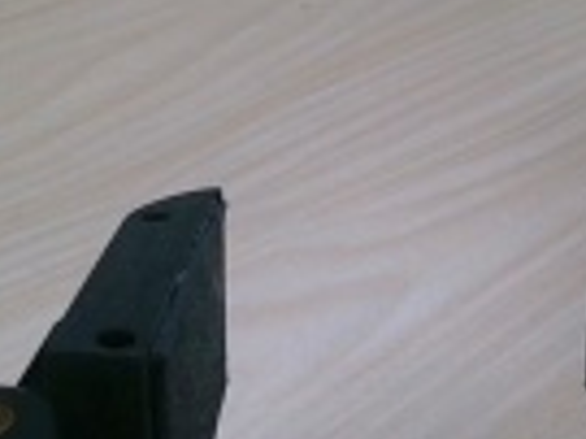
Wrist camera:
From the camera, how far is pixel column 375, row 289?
About 27.4 cm.
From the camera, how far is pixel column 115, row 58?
About 33.4 cm.
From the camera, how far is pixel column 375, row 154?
About 31.2 cm.
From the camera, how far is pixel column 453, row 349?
About 26.2 cm.
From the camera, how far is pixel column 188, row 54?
About 33.8 cm.
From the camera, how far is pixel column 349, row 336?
About 26.2 cm.
